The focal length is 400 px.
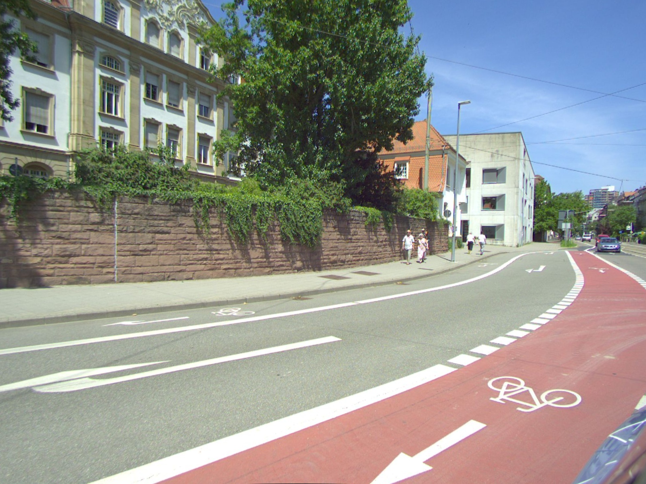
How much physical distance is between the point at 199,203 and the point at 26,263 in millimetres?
4484

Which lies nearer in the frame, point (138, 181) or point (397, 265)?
point (138, 181)

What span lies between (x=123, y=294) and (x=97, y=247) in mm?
1952

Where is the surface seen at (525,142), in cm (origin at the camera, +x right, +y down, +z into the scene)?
(2587, -1236, 5301)

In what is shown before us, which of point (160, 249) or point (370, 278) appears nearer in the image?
point (160, 249)

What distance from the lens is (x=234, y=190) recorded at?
14.2 meters

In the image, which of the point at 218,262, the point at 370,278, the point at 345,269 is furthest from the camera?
the point at 345,269

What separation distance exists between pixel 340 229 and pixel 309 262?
2277mm

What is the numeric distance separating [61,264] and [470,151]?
51.6 m

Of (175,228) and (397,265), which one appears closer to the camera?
(175,228)

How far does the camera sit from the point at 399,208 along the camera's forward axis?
23.4 metres

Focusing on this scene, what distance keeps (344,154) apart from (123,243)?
443 inches

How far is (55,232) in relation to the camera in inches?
372

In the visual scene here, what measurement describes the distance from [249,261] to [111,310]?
5688 millimetres

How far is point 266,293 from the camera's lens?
999 centimetres

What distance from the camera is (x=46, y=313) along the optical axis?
22.5ft

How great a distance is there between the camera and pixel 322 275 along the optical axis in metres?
13.6

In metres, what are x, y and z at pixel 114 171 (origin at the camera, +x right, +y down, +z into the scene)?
(-5.58, -1.83, 10.41)

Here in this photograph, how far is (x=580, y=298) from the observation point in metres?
10.5

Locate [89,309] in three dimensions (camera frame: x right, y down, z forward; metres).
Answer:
(-4.39, 1.23, 7.28)

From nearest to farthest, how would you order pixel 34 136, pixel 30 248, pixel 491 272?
pixel 30 248, pixel 491 272, pixel 34 136

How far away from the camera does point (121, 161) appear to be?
11.2 metres

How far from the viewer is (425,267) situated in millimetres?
18233
